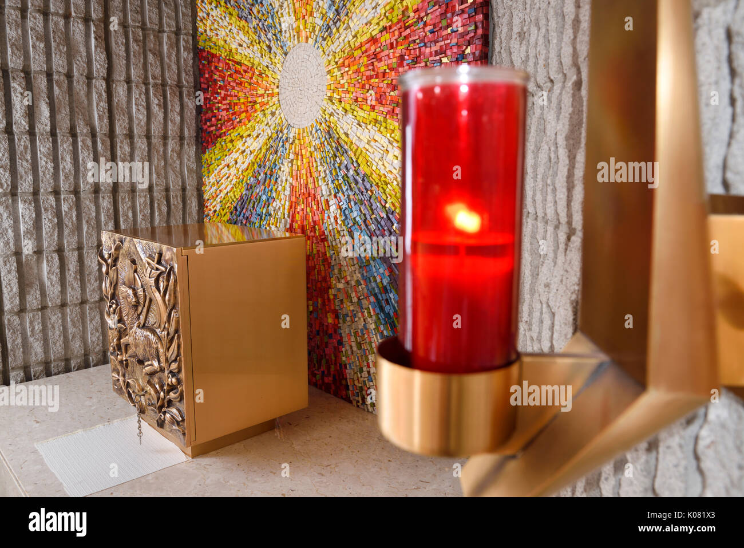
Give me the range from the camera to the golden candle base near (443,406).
47.5 centimeters
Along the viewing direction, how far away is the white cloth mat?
110.0 centimeters
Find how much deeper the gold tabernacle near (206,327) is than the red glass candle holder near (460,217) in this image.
59.0 centimeters
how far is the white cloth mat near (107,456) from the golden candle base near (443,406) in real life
80.0 centimeters
